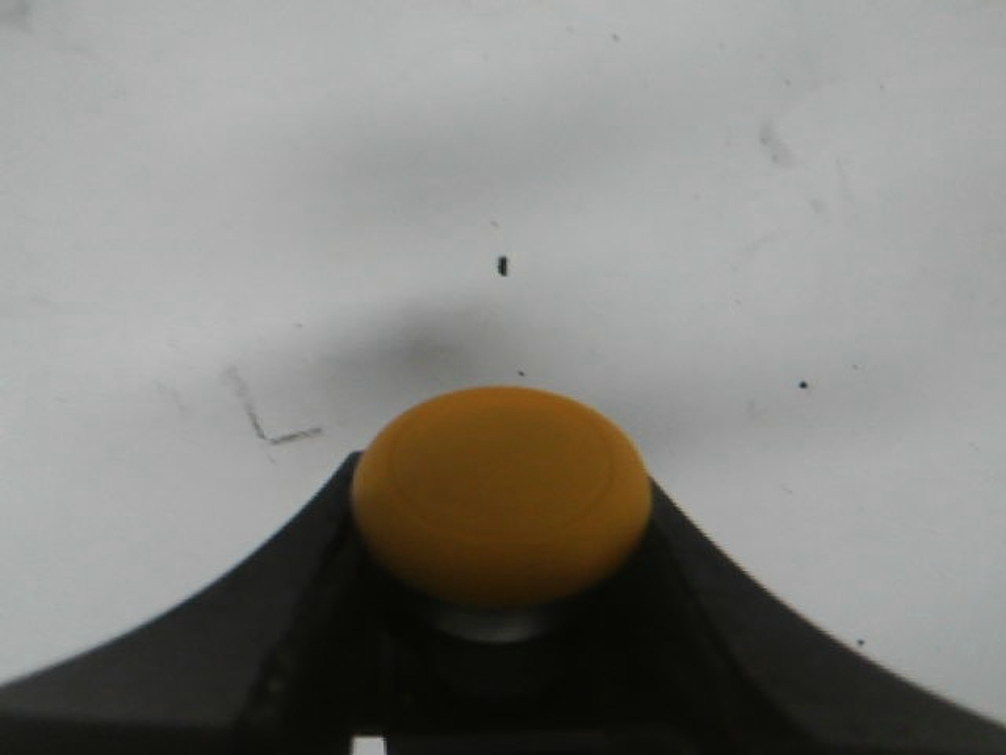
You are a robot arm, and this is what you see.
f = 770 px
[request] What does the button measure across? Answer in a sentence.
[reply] I'd estimate 38 mm.
